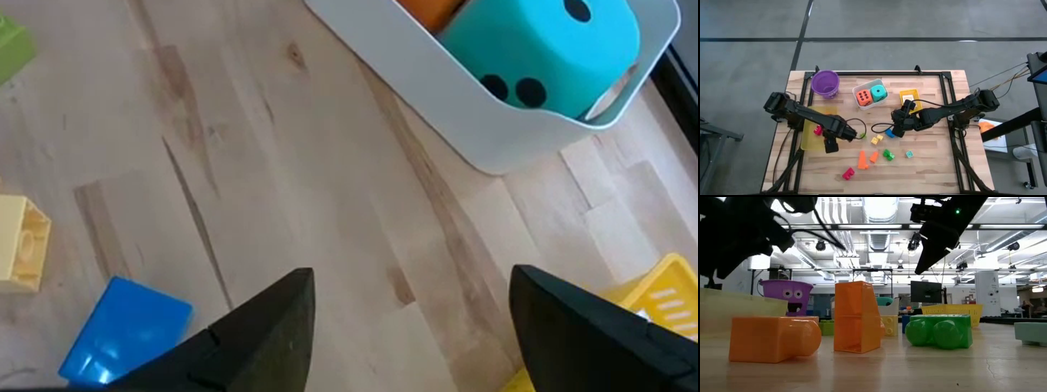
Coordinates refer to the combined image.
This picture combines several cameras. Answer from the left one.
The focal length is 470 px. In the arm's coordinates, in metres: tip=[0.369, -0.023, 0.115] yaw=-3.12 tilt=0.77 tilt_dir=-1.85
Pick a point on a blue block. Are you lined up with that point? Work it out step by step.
Blue block: at (123, 334)
Where the gripper would land if it went straight down: (327, 343)
Offset right in the picture: about -0.082 m
Offset up in the picture: about -0.003 m
Picture right, in the arm's axes = (cos(yaw), sin(yaw)) = (cos(-3.12), sin(-3.12)) = (-1.000, -0.022)
Picture up, in the arm's axes = (-sin(yaw), cos(yaw)) = (0.022, -1.000)
Move = offset right * picture right + offset up * picture up = -0.082 * (-1.000, -0.022) + (-0.003) * (0.022, -1.000) = (0.082, 0.005) m
New position = tip + move = (0.369, -0.023) + (0.082, 0.005) = (0.451, -0.018) m
Distance to move = sqrt(0.082^2 + 0.005^2) = 0.082 m
Lined up (within 0.02 m)? 0.082 >= 0.02, so no
